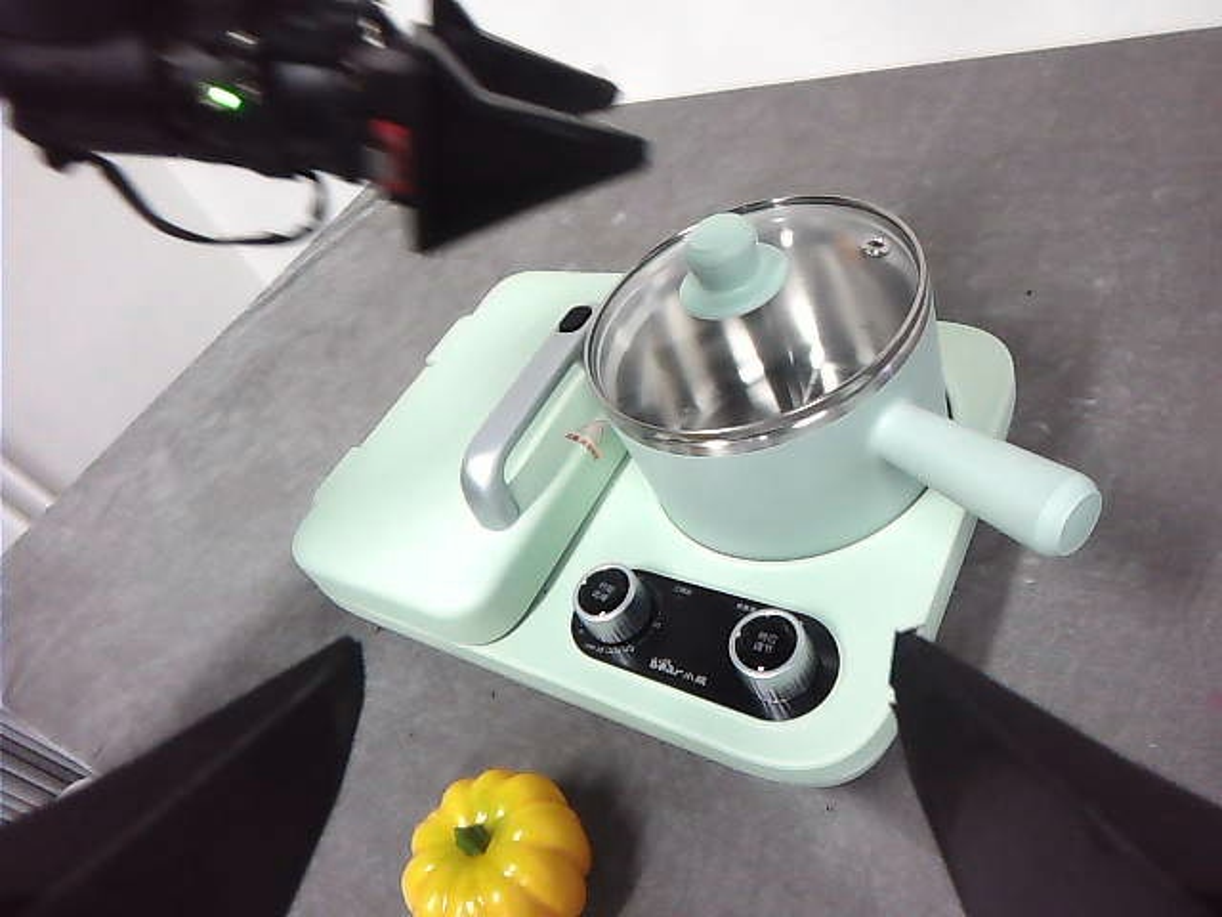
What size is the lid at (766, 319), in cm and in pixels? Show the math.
Real size ~ 15.4 cm
Edges: (598, 392), (921, 253)
Apparent size = sqrt((921 - 598)**2 + (392 - 253)**2) = 352 px
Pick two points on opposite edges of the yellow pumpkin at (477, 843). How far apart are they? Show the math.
Real size ~ 8.1 cm
Edges: (411, 843), (589, 843)
Apparent size = 589 - 411 = 178 px
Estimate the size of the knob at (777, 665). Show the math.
Real size ~ 3.6 cm
Edges: (752, 614), (793, 696)
Apparent size = sqrt((793 - 752)**2 + (696 - 614)**2) = 92 px
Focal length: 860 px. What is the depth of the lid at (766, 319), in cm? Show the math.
Distance from the camera = focal length * real size / apparent size = 860 * 15.4 / 352 = 37.6 cm
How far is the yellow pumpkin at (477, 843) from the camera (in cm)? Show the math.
Distance from the camera = focal length * real size / apparent size = 860 * 8.1 / 178 = 39.1 cm
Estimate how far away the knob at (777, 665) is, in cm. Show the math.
Distance from the camera = focal length * real size / apparent size = 860 * 3.6 / 92 = 33.7 cm
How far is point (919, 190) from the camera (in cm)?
63.6
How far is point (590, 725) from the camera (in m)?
0.45
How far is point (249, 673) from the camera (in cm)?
57.2
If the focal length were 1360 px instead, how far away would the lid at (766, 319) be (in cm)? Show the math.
Distance from the camera = focal length * real size / apparent size = 1360 * 15.4 / 352 = 59.5 cm
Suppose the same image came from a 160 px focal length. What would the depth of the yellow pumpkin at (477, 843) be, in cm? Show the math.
Distance from the camera = focal length * real size / apparent size = 160 * 8.1 / 178 = 7.3 cm
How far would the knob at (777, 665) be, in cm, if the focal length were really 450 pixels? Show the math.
Distance from the camera = focal length * real size / apparent size = 450 * 3.6 / 92 = 17.6 cm
